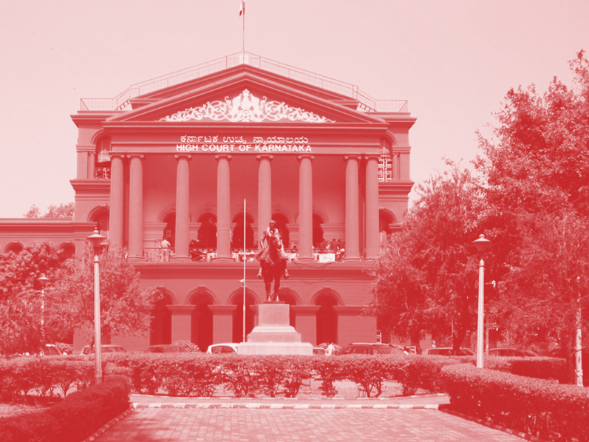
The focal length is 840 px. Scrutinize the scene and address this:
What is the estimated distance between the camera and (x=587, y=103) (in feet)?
78.7

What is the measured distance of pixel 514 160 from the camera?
29.8 m

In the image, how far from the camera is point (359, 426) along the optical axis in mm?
17193

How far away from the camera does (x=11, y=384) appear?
22954 mm

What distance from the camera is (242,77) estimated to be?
51237 millimetres

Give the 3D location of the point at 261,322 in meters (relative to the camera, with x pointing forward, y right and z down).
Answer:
(27.72, -1.10, 3.36)

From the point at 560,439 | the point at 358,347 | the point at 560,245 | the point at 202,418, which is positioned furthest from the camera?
the point at 358,347

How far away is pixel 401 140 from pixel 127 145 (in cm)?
2127

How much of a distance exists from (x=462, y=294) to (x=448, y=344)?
18950 mm

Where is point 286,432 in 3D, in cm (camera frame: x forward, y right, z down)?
(1626, -16, 409)

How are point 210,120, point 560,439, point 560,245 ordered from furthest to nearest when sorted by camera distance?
point 210,120, point 560,245, point 560,439

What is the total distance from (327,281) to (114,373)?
1092 inches

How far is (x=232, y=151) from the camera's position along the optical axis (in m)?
51.5

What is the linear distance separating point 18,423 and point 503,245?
22515mm

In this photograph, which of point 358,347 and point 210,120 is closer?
point 358,347

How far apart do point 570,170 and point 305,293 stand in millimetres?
25175

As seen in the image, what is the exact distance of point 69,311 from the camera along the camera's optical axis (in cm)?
3234

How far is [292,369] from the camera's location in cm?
2381

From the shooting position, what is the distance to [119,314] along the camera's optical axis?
1619 inches

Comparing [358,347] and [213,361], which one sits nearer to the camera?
[213,361]

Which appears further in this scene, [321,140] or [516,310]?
[321,140]

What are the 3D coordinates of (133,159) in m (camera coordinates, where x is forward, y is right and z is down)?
(51.78, -9.96, -3.81)

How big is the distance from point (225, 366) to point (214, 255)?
29.4 m
